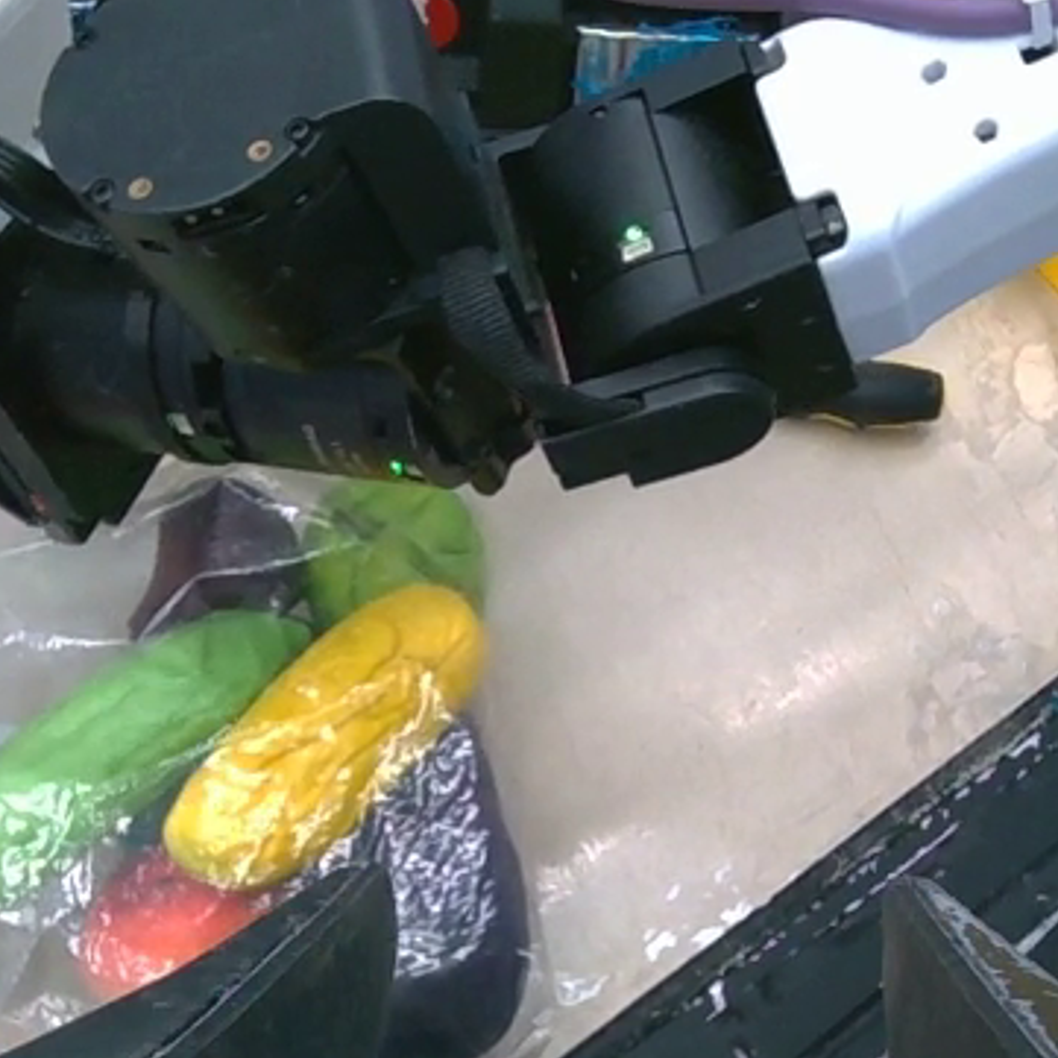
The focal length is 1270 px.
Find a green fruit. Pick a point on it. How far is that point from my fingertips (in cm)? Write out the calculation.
Where the fingertips would meet: at (636, 888), depth ≈ 14.8 cm
Green fruit: at (118, 740), depth ≈ 38.6 cm
Forward = object depth - fingertip depth = 38.6 - 14.8 = 23.8 cm
Right of the fingertips ≈ -17.1 cm
Down from the fingertips ≈ -0.6 cm
Distance = √(forward² + right² + down²) = √(23.8² + (-17.1)² + (-0.6)²) = 29.3 cm
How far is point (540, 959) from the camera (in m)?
0.462
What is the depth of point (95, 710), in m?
0.389
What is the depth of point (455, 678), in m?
0.420
